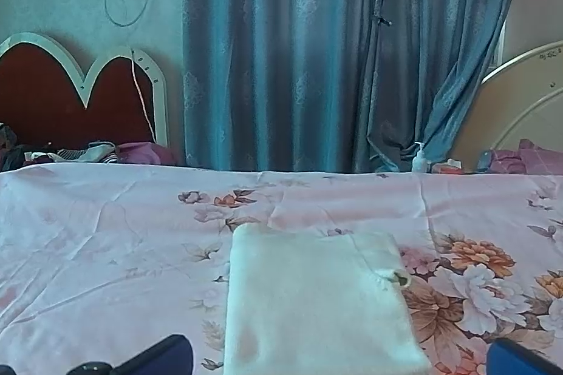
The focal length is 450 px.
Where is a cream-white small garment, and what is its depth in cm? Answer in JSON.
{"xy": [320, 310], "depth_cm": 44.7}
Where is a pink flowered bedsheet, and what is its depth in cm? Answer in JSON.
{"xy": [50, 270], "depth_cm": 50.5}
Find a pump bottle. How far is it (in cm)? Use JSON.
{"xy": [418, 158], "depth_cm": 182.5}
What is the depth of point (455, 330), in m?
0.460
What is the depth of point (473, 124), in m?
1.904
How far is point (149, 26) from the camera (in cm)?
168.5
